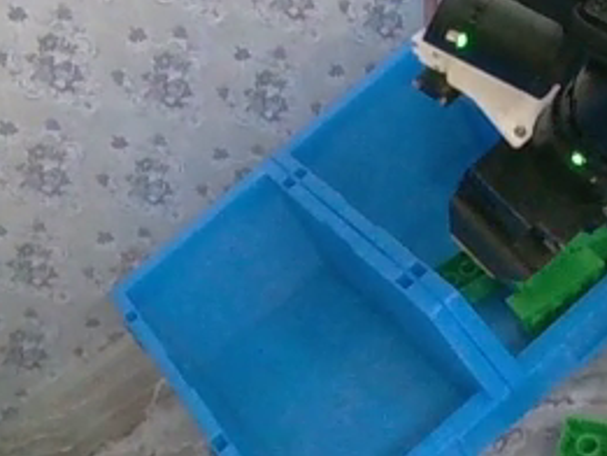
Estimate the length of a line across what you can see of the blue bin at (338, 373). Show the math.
Physical span ≈ 24.7 cm
Edge pixels: (284, 147), (524, 413)
Span in pixels = √((524 - 284)² + (413 - 147)²) = 358 px
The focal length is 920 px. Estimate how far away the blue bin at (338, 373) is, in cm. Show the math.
Distance = focal length · physical span / span in pixels = 920 · 24.7 / 358 = 63.5 cm
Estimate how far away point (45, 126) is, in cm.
67.4
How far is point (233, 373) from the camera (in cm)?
69.7
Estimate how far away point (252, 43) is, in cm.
70.2
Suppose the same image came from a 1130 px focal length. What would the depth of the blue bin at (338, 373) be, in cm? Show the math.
Distance = focal length · physical span / span in pixels = 1130 · 24.7 / 358 = 78.0 cm
